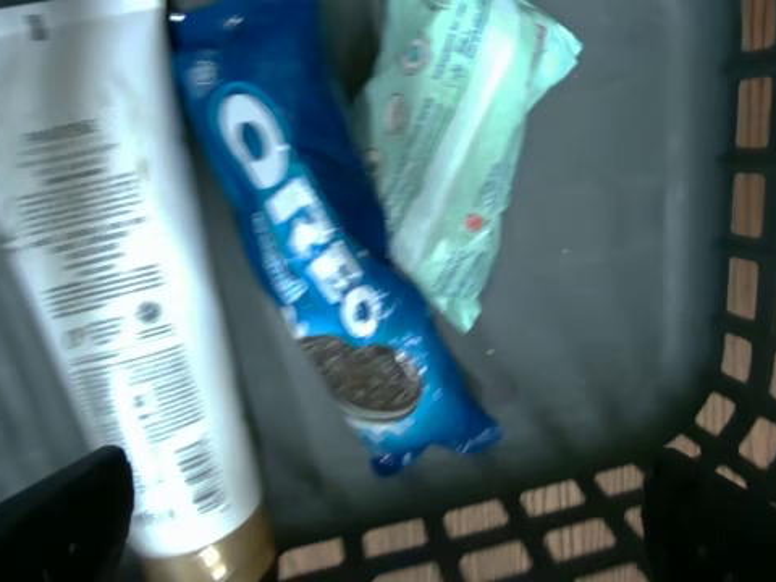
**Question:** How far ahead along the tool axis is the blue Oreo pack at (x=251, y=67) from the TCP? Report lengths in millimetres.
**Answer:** Approx. 99mm.

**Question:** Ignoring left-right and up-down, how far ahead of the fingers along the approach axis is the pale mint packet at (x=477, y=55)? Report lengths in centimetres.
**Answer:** Close to 10.8cm.

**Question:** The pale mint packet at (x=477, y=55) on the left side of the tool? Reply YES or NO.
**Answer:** NO

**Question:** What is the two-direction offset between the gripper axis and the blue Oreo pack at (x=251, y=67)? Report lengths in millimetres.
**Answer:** Move 38mm left and 64mm up.

